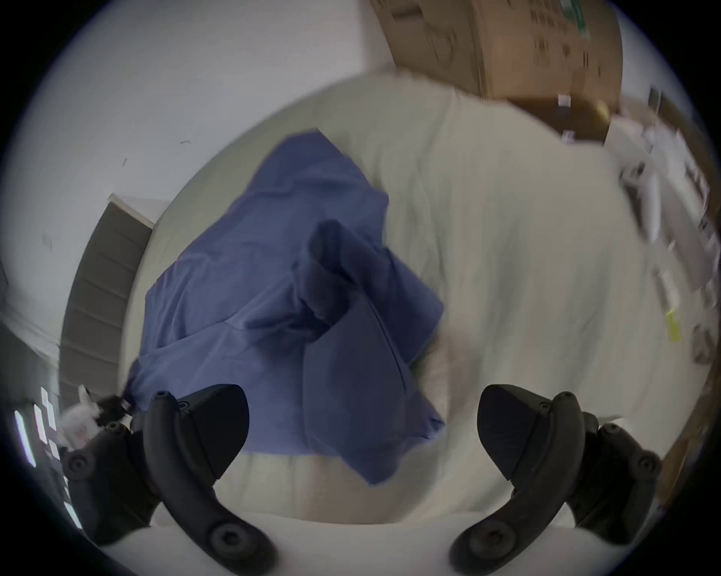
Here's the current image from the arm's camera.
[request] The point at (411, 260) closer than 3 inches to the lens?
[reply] No
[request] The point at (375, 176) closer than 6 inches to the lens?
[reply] No
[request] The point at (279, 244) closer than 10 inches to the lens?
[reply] Yes
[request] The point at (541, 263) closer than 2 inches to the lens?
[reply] No
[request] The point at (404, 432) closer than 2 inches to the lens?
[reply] No
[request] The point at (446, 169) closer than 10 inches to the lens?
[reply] Yes
